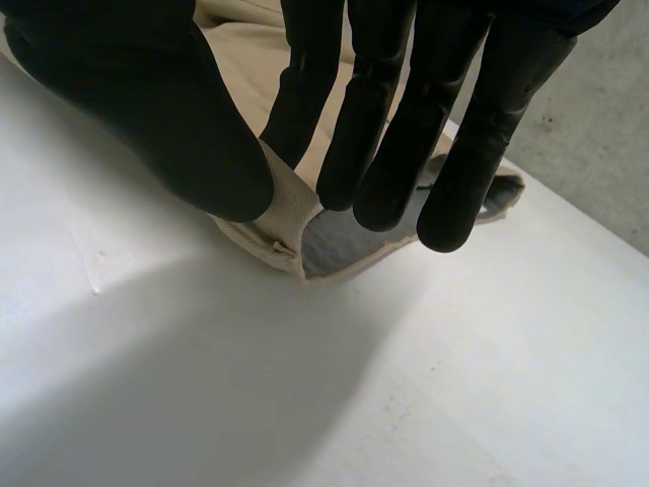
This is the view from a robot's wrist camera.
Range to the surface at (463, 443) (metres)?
Approximately 0.155 metres
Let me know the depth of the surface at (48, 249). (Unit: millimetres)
Approximately 137 millimetres
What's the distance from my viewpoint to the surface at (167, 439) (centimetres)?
Approximately 11.0 centimetres
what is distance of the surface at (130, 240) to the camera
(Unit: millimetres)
Approximately 155 millimetres
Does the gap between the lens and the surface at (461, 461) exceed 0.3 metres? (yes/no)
No
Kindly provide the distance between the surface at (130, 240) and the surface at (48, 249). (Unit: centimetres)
Approximately 2.7 centimetres
